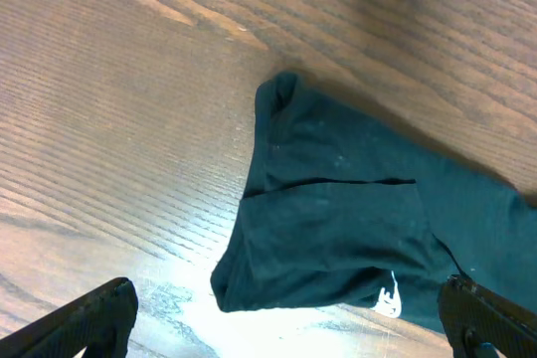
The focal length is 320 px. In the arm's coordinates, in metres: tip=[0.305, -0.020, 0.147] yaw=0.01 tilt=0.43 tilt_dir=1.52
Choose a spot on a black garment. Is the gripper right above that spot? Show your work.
Black garment: at (360, 203)
Spot straight below the gripper: (282, 218)
Error right in the picture ≈ 0.059 m
Error up in the picture ≈ 0.012 m
Picture right, in the arm's axes = (cos(yaw), sin(yaw)) = (cos(0.01), sin(0.01)) = (1.000, 0.010)
Picture up, in the arm's axes = (-sin(yaw), cos(yaw)) = (-0.010, 1.000)
Move = error right × picture right + error up × picture up = 0.059 × (1.000, 0.010) + 0.012 × (-0.010, 1.000) = (0.059, 0.013) m
Goal = tip + move = (0.305, -0.020) + (0.059, 0.013) = (0.364, -0.007) m
Length of the move = √(0.059² + 0.013²) = 0.060 m
Lined up (within 0.02 m)? 0.060 ≥ 0.02, so no
